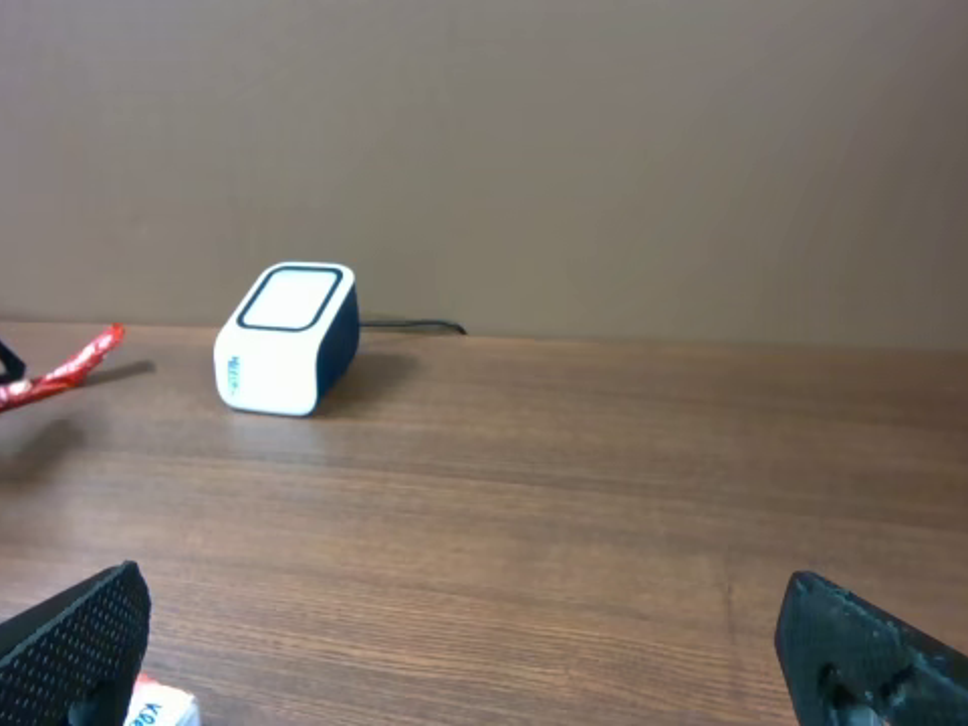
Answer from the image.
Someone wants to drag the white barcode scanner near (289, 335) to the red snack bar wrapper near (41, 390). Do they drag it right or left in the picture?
left
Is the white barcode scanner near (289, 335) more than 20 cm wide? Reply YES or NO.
NO
